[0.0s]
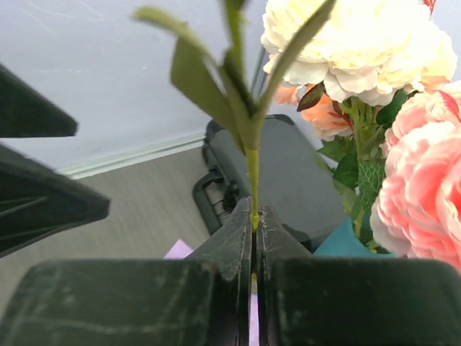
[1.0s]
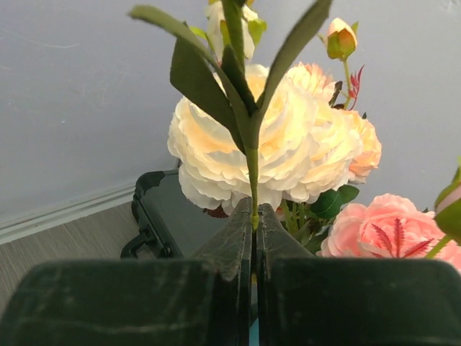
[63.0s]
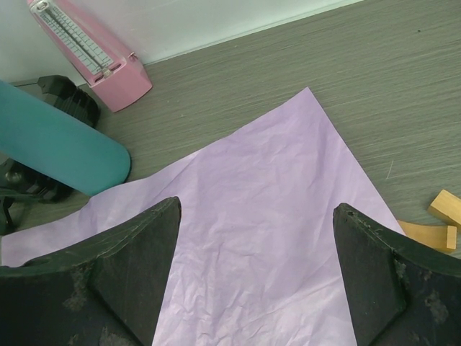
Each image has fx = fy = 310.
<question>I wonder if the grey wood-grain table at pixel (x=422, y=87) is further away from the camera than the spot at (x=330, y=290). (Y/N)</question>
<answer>Y.</answer>
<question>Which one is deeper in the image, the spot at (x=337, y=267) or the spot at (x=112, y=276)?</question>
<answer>The spot at (x=337, y=267).</answer>
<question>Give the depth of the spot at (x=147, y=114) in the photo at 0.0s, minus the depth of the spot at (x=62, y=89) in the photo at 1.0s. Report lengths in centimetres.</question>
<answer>17.3 cm.</answer>
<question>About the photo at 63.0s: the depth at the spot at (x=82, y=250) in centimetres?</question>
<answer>9.1 cm.</answer>
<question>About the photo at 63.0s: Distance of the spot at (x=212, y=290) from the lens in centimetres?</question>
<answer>40.2 cm.</answer>
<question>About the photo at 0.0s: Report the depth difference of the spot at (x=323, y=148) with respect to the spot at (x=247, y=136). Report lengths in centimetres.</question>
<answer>21.1 cm.</answer>
